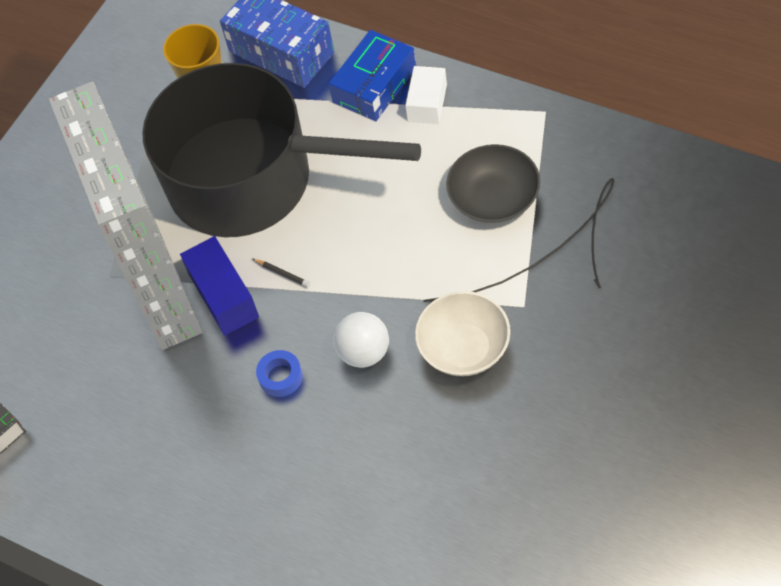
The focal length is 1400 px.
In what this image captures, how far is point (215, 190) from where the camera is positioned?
172.9 centimetres

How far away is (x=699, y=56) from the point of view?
8.898 ft

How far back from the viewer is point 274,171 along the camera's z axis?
174.5 centimetres

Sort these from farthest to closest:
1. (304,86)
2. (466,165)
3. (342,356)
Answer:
1. (304,86)
2. (466,165)
3. (342,356)

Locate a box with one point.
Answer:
[372,75]

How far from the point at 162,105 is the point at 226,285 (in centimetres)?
27.0

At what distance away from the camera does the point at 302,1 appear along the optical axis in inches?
113.82

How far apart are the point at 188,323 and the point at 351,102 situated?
0.391 meters

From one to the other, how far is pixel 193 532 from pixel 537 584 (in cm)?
40.0

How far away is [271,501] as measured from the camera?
5.353 feet

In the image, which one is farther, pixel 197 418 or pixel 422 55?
pixel 422 55

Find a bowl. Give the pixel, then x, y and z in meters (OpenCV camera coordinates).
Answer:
(462,333), at (0.088, 0.050, 1.714)

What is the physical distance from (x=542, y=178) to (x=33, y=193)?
686 millimetres

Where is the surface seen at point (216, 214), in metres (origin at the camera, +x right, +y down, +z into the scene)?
(-0.221, -0.099, 1.778)

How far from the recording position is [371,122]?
6.227 feet

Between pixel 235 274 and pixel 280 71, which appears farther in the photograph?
pixel 280 71

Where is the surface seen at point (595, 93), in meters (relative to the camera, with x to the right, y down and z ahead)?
(0.394, -0.383, 2.693)

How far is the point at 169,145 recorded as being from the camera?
187.3 centimetres

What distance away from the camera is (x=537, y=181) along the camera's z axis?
5.859 ft
